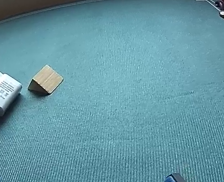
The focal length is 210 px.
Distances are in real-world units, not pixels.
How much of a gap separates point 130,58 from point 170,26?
121 mm

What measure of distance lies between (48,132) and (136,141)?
83mm

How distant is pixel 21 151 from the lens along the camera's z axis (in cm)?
17.7

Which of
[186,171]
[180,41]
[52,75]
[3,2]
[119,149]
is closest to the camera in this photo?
[186,171]

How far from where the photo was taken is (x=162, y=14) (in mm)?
386

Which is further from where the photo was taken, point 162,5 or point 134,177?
point 162,5

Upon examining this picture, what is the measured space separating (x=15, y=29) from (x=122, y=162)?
0.41 metres

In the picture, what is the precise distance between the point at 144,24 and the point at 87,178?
0.28 metres

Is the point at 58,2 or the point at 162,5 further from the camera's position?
the point at 58,2

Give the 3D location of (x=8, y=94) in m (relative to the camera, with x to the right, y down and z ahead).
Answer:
(-0.116, 0.002, 0.219)

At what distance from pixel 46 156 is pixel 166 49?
207mm

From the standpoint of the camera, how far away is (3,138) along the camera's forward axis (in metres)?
0.19

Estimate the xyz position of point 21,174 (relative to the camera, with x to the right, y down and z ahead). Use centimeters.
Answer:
(-7.6, 7.1, 15.8)

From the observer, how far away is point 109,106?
0.21 m

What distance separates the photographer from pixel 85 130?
0.19 metres

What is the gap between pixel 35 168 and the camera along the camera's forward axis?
6.39 inches

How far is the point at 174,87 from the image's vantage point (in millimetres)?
220

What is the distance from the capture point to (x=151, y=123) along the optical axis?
0.615 ft

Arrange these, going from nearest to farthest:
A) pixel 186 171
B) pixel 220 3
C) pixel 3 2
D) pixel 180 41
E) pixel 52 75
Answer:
pixel 186 171, pixel 52 75, pixel 180 41, pixel 220 3, pixel 3 2

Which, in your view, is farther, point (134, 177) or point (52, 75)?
point (52, 75)

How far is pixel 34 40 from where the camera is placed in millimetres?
367

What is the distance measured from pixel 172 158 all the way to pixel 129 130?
0.05 metres

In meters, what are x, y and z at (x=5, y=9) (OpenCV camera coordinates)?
(-0.317, -0.263, 0.564)
